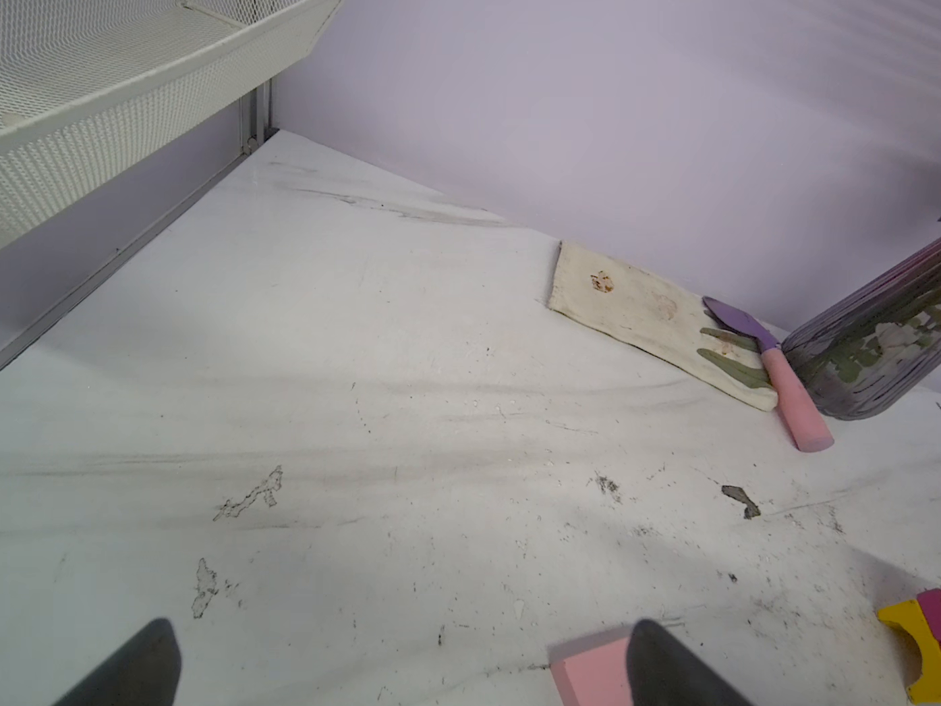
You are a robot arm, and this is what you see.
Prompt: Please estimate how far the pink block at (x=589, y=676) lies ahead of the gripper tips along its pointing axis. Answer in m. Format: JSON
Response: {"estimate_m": 0.09}

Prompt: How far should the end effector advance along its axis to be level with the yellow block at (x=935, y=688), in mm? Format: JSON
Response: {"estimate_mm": 113}

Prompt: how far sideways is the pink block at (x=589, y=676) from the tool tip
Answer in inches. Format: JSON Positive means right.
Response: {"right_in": 4}

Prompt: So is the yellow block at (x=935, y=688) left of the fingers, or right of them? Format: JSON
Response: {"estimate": "right"}

